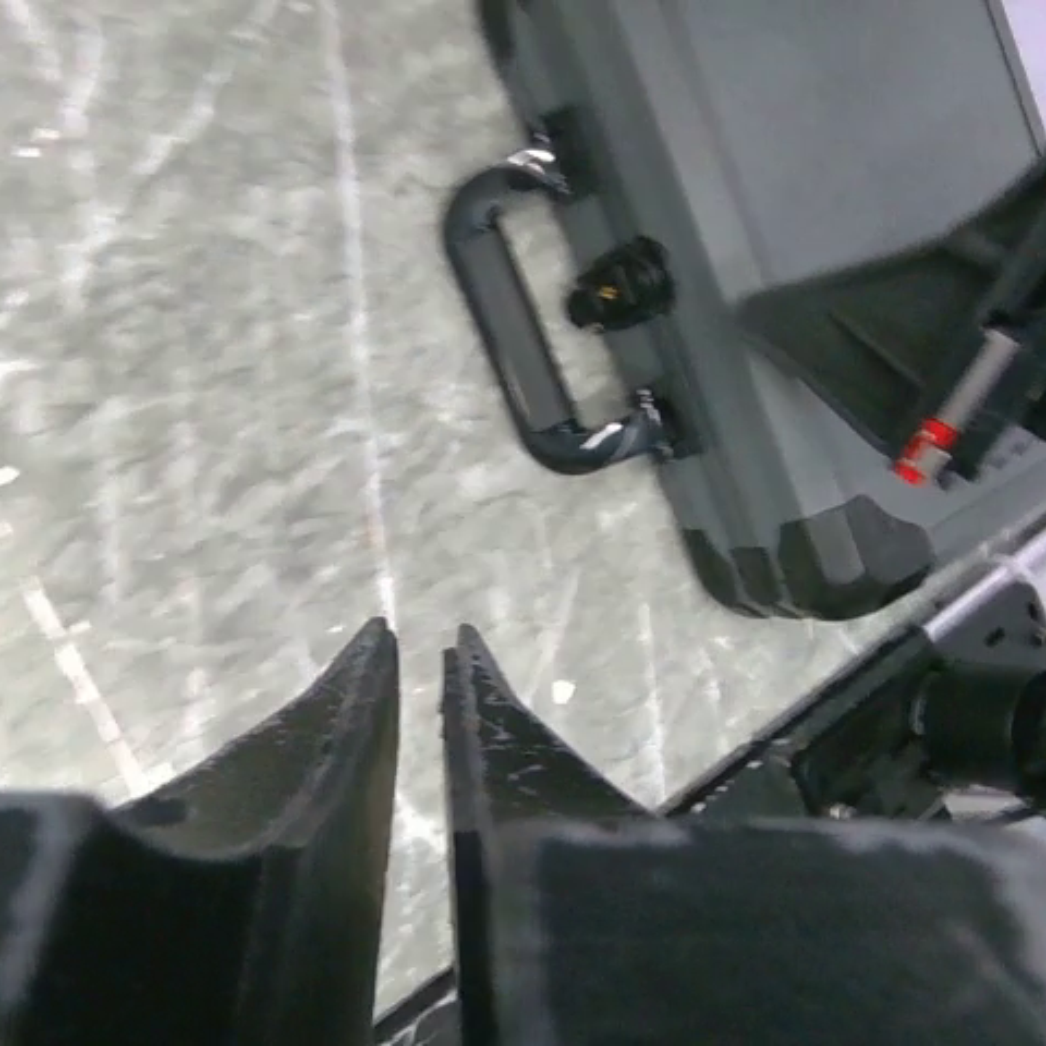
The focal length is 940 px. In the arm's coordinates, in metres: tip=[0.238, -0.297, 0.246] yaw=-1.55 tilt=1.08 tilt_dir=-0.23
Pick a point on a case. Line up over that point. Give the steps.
Case: pixel (768, 140)
Spot straight below the gripper: (185, 647)
Error right in the image: about 0.191 m
Error up in the image: about 0.198 m
Image right, in the arm's axes = (cos(yaw), sin(yaw)) = (cos(-1.55), sin(-1.55)) = (0.021, -1.000)
Image up, in the arm's axes = (-sin(yaw), cos(yaw)) = (1.000, 0.021)
Move = error right * image right + error up * image up = 0.191 * (0.021, -1.000) + 0.198 * (1.000, 0.021) = (0.202, -0.187) m
Goal = tip + move = (0.238, -0.297) + (0.202, -0.187) = (0.440, -0.484) m
Distance to move = sqrt(0.202^2 + (-0.187)^2) = 0.275 m
Lined up already (within 0.02 m)? 0.275 >= 0.02, so no
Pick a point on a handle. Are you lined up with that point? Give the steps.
Handle: pixel (576, 447)
Spot straight below the gripper: (185, 647)
Error right in the image: about 0.155 m
Error up in the image: about 0.089 m
Image right, in the arm's axes = (cos(yaw), sin(yaw)) = (cos(-1.55), sin(-1.55)) = (0.021, -1.000)
Image up, in the arm's axes = (-sin(yaw), cos(yaw)) = (1.000, 0.021)
Move = error right * image right + error up * image up = 0.155 * (0.021, -1.000) + 0.089 * (1.000, 0.021) = (0.092, -0.153) m
Goal = tip + move = (0.238, -0.297) + (0.092, -0.153) = (0.330, -0.450) m
Distance to move = sqrt(0.092^2 + (-0.153)^2) = 0.179 m
Lined up (within 0.02 m)? 0.179 >= 0.02, so no
